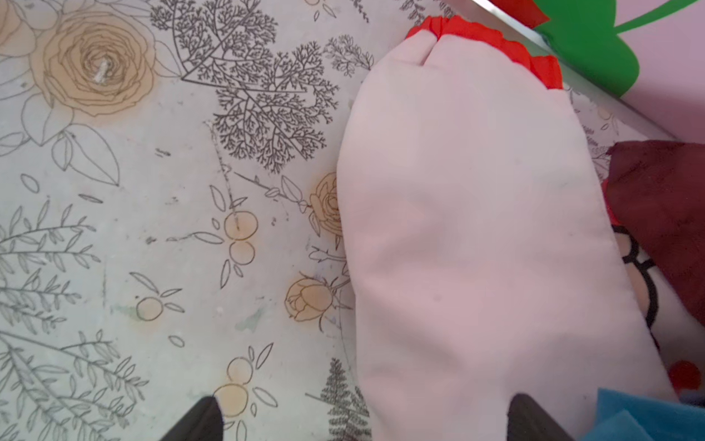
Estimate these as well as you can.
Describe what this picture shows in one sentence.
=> A piece of white fabric with a gathered red edge lies on a pale cloth printed with flowers and leaves, with other colourful items along the right side and dark gripper tips at the bottom.
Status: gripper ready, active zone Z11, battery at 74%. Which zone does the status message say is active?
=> The active zone is Z11.
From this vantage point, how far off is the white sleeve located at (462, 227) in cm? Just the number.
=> 14.0
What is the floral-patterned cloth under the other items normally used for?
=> A cloth like that is normally used to cover and protect a surface such as a table or bed.
